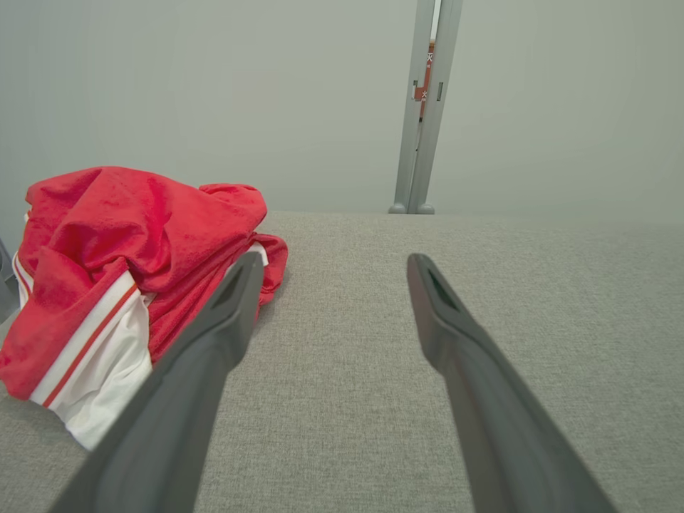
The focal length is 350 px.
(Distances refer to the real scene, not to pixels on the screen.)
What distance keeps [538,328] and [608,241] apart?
0.757 ft

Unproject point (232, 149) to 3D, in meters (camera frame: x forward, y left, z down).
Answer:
(0.713, 0.230, -0.226)

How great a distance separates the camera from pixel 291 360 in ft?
0.846

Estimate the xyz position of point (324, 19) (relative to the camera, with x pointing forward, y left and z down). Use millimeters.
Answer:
(598, 31, -422)

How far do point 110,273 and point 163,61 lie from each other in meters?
0.580

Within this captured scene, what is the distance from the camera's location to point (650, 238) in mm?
449

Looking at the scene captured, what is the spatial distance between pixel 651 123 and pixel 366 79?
23.86 inches

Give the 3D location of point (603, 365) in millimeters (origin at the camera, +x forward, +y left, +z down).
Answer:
(267, -194, 81)

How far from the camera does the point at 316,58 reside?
0.633m

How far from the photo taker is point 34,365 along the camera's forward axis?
183 mm

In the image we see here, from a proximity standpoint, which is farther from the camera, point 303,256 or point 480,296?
point 303,256

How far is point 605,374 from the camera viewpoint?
26.0cm

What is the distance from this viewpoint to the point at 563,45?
639 mm

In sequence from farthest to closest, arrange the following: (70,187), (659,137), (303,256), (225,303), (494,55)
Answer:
1. (659,137)
2. (494,55)
3. (303,256)
4. (70,187)
5. (225,303)

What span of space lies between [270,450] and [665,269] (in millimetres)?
439

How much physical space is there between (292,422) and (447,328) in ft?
0.579

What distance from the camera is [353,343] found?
0.899ft

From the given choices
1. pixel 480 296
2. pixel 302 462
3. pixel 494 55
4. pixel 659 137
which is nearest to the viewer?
pixel 302 462

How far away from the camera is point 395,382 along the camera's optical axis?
0.248 meters

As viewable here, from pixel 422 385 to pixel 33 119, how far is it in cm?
87.5

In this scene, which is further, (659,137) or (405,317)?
(659,137)

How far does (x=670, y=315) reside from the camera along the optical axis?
1.031 feet

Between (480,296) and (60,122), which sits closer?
(480,296)
